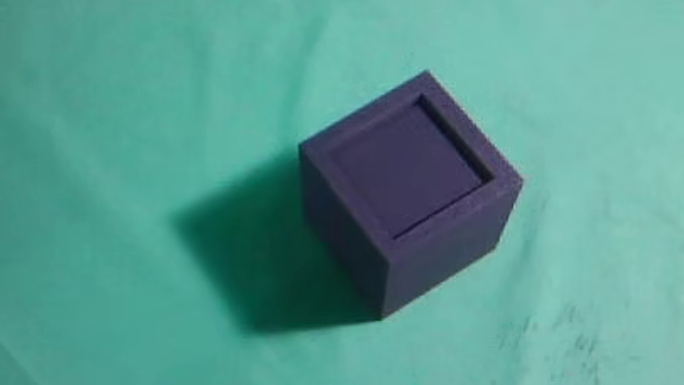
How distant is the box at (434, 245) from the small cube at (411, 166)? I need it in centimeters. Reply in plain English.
The straight-line distance between the small cube and the box is 4.3 centimetres.
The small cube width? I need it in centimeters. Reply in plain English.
The real width of the small cube is roughly 10.6 centimetres.
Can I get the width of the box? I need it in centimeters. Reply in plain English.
A grasp on the box requires a jaw opening of about 10.6 centimetres.
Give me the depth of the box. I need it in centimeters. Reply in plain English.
The box sits 41.7 centimetres from the camera.
